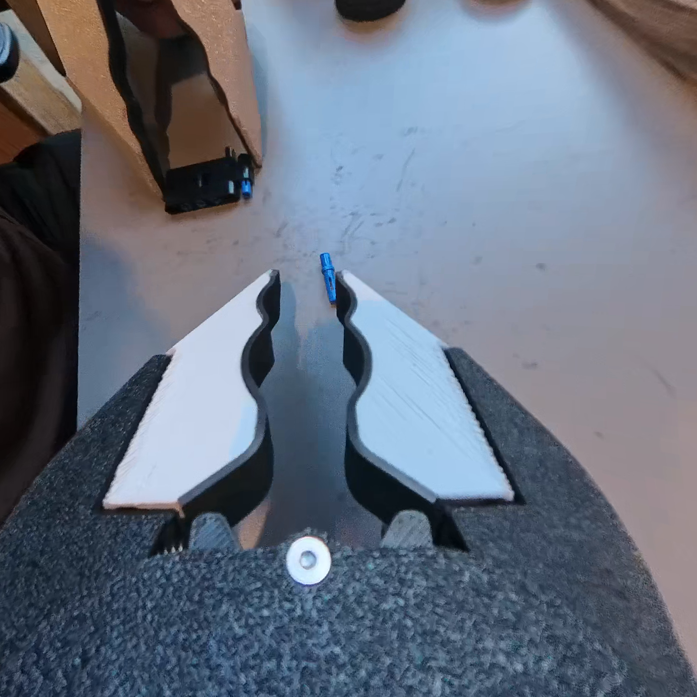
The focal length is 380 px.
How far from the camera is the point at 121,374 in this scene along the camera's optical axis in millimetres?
168

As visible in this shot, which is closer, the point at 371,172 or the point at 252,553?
the point at 252,553

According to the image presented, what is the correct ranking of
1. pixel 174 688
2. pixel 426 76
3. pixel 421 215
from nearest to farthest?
1. pixel 174 688
2. pixel 421 215
3. pixel 426 76

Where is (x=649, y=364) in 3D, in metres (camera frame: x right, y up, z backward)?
(0.108, -0.005, -0.153)

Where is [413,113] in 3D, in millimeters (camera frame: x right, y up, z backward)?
(32, 122, -192)

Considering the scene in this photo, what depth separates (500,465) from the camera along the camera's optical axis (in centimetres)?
7.4

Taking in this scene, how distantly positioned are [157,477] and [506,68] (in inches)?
9.40

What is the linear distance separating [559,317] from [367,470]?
0.122 metres

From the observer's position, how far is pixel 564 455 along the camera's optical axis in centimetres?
7.7

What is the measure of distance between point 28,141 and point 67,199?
0.598 metres

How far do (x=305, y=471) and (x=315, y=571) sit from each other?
0.099 metres

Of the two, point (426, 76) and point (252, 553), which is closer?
point (252, 553)

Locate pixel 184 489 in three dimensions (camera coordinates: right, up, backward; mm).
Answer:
(-28, -23, -64)

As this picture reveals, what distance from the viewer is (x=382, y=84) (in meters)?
0.199

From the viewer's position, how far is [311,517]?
14.8cm

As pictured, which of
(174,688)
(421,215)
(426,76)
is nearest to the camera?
(174,688)

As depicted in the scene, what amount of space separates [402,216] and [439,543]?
5.65 inches

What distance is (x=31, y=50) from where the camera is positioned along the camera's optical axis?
3.544ft

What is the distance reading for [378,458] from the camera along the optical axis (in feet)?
0.238

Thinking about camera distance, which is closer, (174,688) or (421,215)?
(174,688)

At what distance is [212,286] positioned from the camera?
17.6 centimetres

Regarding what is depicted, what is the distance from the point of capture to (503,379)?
155mm

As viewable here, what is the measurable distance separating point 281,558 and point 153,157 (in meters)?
0.197
